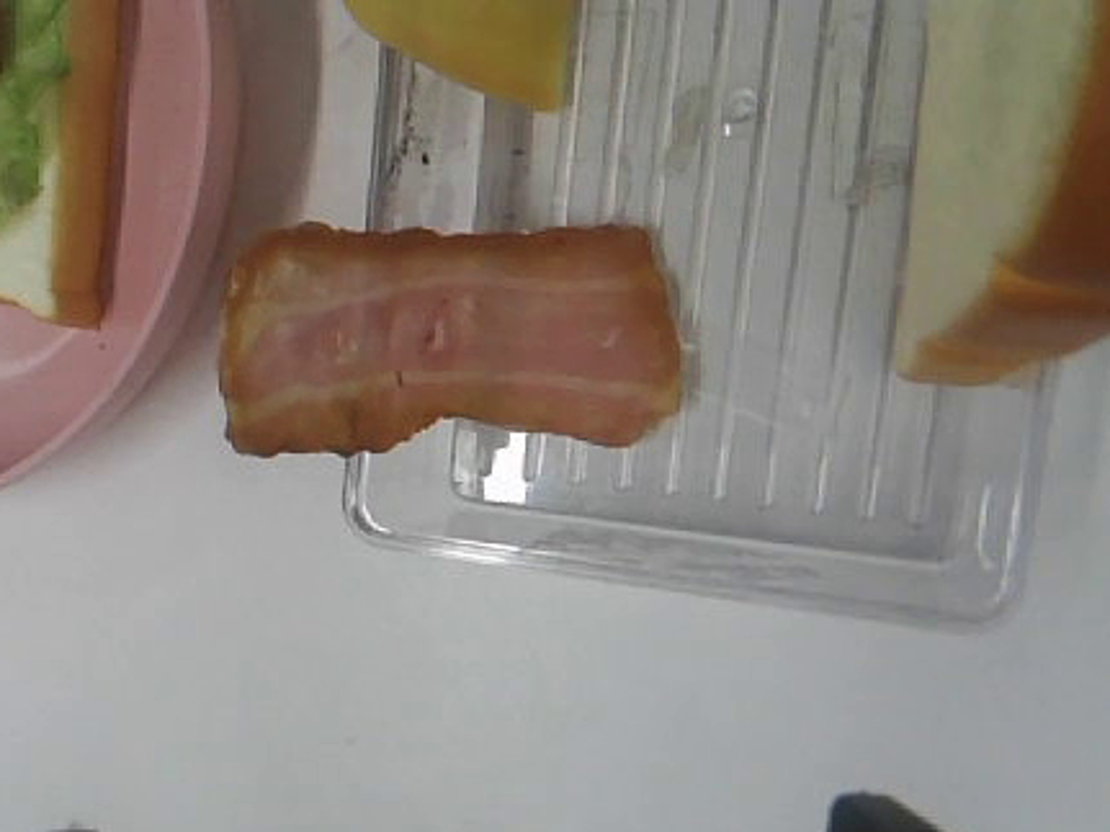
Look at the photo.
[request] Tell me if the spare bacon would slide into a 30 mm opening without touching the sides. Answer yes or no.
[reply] No.
